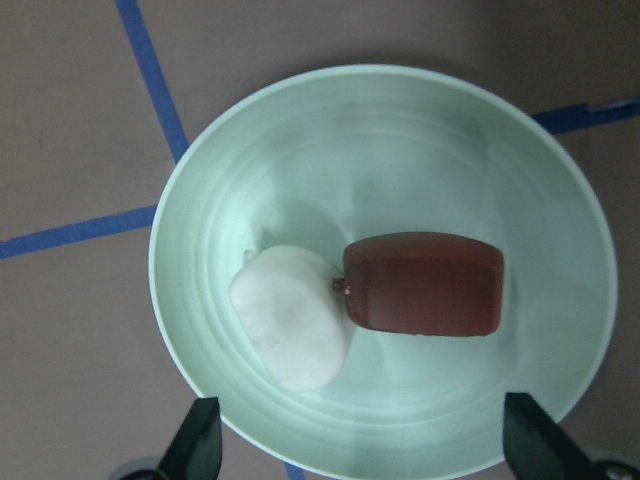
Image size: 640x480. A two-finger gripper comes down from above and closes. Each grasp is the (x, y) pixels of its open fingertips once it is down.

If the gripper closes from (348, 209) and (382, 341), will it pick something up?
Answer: Yes

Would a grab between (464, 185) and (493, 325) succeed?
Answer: No

